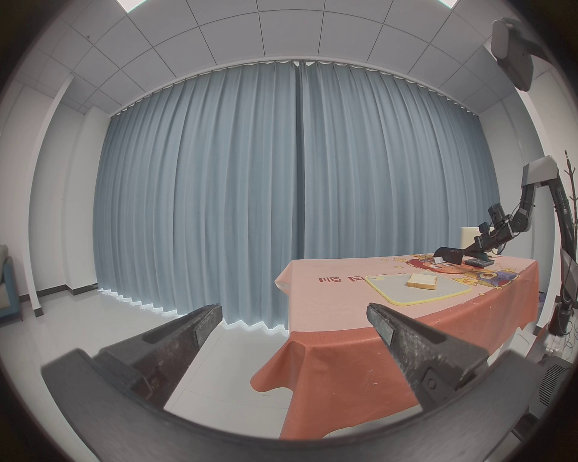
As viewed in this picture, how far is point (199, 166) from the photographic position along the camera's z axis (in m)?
1.304

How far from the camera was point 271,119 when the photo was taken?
4.046 ft

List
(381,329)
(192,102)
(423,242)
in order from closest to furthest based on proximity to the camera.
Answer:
(381,329)
(423,242)
(192,102)

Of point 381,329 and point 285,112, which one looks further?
point 285,112

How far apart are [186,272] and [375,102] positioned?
254.6cm

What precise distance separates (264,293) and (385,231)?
1184 mm

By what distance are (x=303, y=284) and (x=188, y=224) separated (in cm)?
131.7

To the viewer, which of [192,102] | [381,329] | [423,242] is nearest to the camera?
[381,329]

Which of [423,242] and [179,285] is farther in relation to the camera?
[179,285]

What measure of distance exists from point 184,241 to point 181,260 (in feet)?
0.653

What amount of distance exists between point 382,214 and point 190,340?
57.65 inches

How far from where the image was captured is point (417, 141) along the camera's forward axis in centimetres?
115.0

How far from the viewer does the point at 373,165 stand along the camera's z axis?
3.972 feet

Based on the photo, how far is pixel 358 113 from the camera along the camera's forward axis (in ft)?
4.038

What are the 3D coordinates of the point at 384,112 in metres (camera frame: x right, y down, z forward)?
(0.999, -1.201, 1.206)

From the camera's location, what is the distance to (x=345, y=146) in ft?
4.075

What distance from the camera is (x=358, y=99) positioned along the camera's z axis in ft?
4.026

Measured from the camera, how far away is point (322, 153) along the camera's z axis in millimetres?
1239

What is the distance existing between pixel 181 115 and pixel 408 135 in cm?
243.9

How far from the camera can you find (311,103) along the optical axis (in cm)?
123.1

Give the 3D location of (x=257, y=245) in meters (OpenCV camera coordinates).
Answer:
(-0.243, 0.138, 1.283)

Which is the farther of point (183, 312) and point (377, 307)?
point (183, 312)

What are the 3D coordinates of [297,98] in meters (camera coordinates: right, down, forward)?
(0.102, -1.295, 1.264)
